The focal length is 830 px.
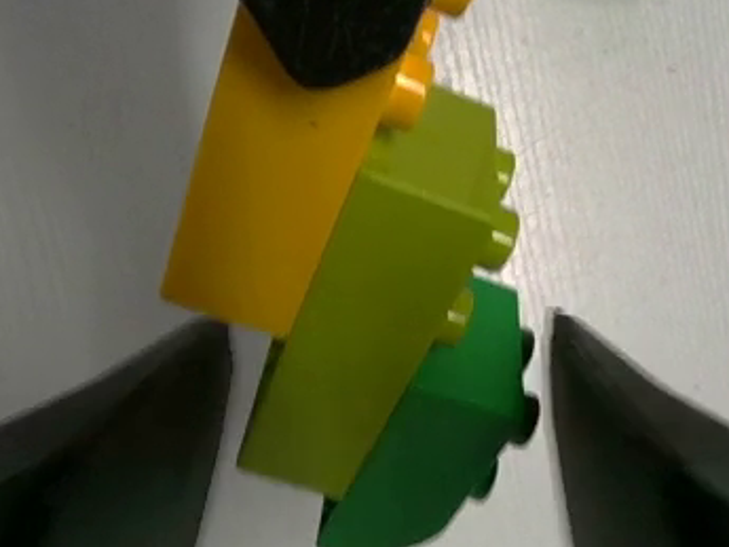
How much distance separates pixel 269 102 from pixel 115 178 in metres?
0.185

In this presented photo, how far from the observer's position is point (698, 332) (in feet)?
0.959

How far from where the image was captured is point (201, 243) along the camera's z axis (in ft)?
0.362

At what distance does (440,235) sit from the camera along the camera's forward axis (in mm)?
107

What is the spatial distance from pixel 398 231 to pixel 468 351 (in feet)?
0.106

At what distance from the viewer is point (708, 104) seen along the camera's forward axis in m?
0.290

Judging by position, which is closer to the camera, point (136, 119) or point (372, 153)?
point (372, 153)

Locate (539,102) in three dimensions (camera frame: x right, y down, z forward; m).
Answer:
(0.061, -0.060, 0.283)

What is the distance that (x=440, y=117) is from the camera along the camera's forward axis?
117mm

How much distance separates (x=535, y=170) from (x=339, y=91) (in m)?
0.199

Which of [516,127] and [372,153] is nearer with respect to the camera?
[372,153]

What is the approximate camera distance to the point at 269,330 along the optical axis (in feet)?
0.382

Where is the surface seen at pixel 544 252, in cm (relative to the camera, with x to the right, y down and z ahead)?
(6.3, -0.7, 28.5)

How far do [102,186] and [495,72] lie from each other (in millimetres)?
135

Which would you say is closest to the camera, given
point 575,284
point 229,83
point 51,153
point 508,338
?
point 229,83

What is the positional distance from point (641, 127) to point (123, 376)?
227 mm

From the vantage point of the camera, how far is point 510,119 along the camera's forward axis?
28.2 centimetres

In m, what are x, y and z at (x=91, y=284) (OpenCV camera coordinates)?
(-0.086, 0.003, 0.269)

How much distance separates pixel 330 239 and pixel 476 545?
0.207 m

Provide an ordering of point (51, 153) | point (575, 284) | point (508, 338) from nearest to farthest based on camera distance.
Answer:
point (508, 338) < point (51, 153) < point (575, 284)

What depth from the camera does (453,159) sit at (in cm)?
11.1

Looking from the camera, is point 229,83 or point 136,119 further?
point 136,119

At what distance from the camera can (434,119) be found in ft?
0.380
